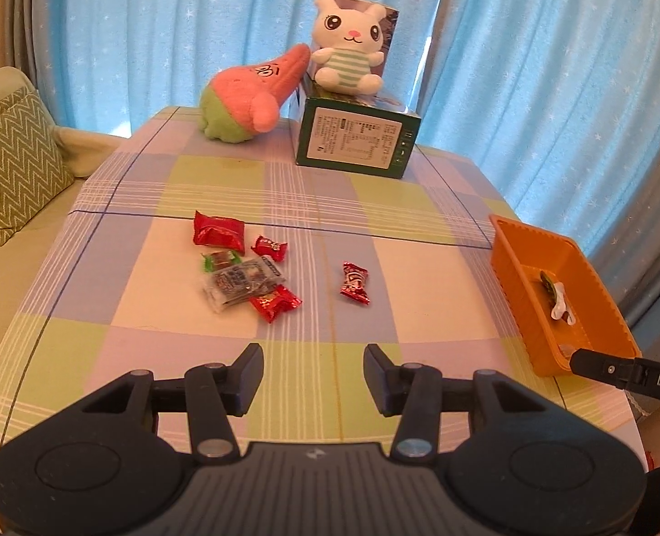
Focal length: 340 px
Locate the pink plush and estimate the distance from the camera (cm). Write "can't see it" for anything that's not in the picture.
x=256, y=99, 53.1cm

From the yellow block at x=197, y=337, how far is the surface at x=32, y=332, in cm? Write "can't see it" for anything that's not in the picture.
can't see it

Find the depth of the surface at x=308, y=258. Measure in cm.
Roughly 41.1cm.

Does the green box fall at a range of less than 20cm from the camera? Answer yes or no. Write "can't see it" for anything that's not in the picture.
no

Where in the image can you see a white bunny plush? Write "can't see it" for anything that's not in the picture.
x=349, y=49

